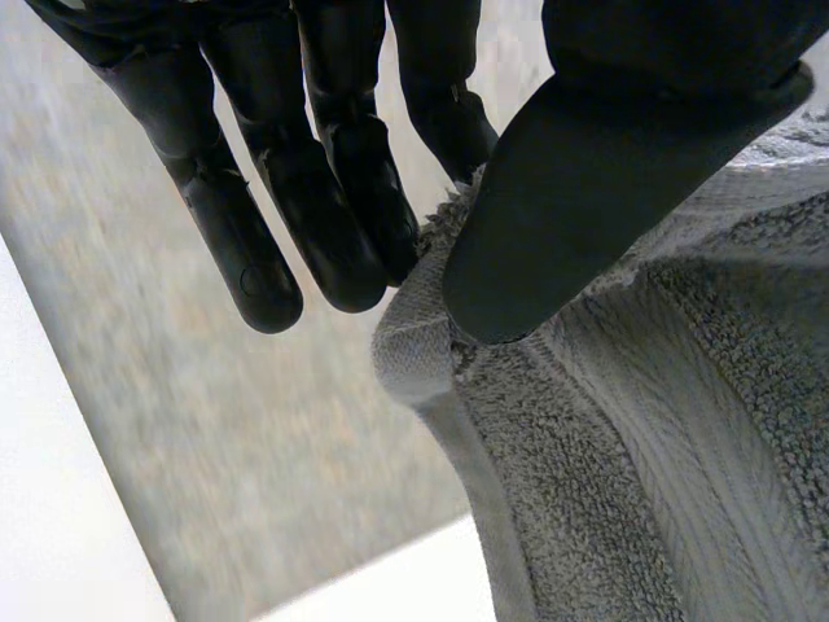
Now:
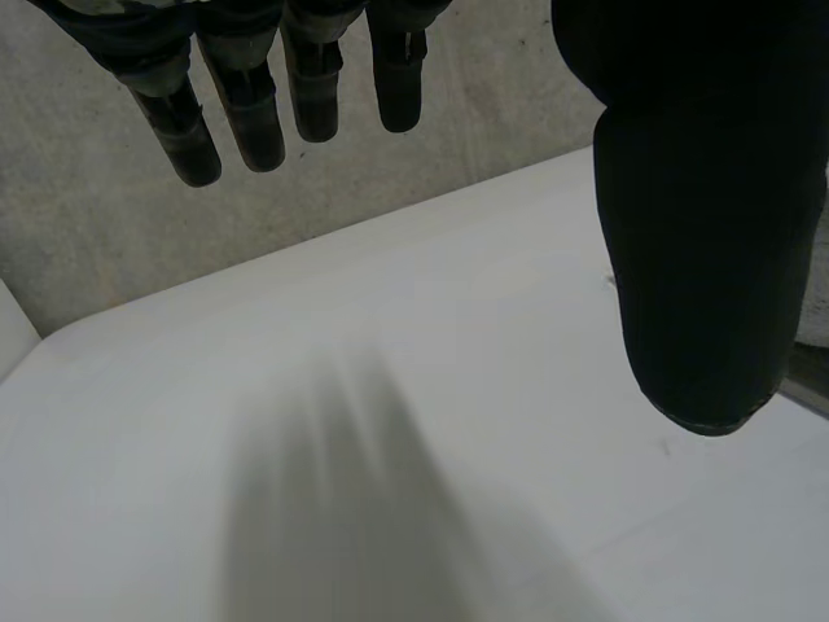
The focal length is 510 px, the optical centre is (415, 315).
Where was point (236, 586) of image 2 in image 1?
out of view
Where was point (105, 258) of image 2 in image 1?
[249, 574]
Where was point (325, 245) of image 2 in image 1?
[434, 551]
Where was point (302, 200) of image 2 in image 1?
[409, 504]
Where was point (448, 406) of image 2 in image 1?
out of view
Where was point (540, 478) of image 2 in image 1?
out of view
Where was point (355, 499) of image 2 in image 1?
out of view
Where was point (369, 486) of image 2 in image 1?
out of view
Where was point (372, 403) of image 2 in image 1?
out of view
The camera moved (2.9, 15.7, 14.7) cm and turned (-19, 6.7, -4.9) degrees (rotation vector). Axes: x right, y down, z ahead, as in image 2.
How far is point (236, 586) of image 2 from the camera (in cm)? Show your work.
In image 1: out of view, so can't triangulate
Depth ≈ 18.5 cm
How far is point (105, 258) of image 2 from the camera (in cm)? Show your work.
In image 1: (249, 574)
Lens distortion: small
Corrected for the turn = (249, 574) rotated by (19, -6.7, 4.9) degrees = (186, 377)
Shift in y = 377 - 258 = 119 px
Pixels from centre = 377 - 315 = 62 px
Depth = (focal length * move down - pixels from centre * move ahead) / shift = (510 * 15.7 - 62 * 14.7) / 119 = (8007 - 911.4) / 119 = 7095.6 / 119 = 59.6 cm
